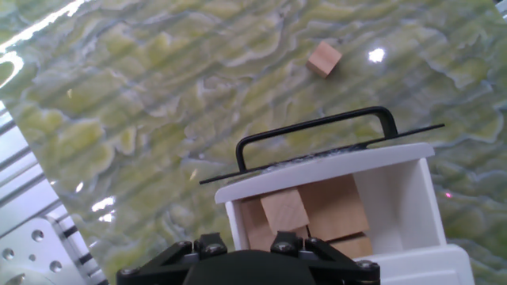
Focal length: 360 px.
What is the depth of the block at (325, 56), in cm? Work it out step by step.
Physical size: about 3.4 cm
Edges: (315, 71), (332, 48)
Size in pixels = sqrt((332 - 315)^2 + (71 - 48)^2) = 29 px
Distance from the camera = focal length * physical size / size in pixels = 360 * 3.4 / 29 = 42.2 cm
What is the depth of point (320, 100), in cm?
46.0
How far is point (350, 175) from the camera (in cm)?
32.6
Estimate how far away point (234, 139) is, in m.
0.463
